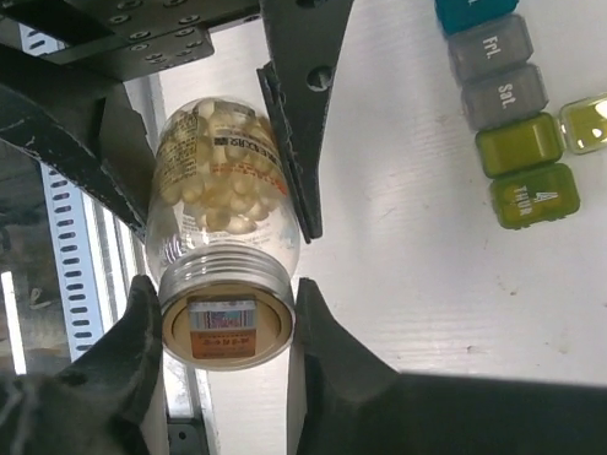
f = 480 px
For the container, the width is 2.7cm.
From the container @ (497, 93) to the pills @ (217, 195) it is 20.4cm.
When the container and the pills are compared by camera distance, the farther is the container.
